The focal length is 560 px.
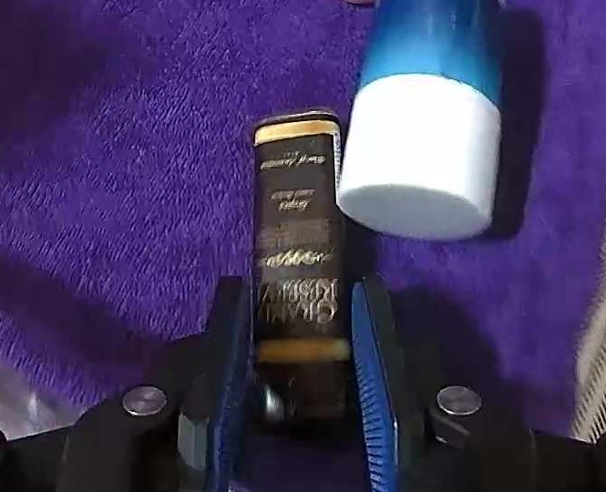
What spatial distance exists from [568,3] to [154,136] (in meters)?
0.129

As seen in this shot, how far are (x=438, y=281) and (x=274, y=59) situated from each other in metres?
0.079

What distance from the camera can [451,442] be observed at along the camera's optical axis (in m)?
0.076

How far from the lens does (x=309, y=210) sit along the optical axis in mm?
133

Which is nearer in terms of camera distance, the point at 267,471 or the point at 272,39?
the point at 267,471

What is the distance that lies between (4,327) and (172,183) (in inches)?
2.42

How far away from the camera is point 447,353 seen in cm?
13.1

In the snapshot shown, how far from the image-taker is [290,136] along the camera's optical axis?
139 mm

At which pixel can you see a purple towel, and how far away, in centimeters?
(126, 79), 15.7 centimeters

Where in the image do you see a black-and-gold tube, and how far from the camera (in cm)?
(299, 243), 13.1 cm

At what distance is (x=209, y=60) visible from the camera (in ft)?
0.519

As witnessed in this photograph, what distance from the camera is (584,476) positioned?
7.1 centimetres

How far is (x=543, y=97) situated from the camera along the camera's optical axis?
0.463 ft

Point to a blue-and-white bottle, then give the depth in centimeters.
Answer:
(426,88), 11.5 centimeters

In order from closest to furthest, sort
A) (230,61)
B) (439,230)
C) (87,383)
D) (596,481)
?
(596,481) < (87,383) < (439,230) < (230,61)

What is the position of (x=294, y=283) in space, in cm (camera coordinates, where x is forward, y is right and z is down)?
(12.8, -0.2, 0.9)

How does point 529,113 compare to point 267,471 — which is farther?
point 529,113

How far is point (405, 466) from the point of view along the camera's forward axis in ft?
0.242

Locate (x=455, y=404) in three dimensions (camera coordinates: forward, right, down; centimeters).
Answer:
(8.1, 2.3, 2.5)
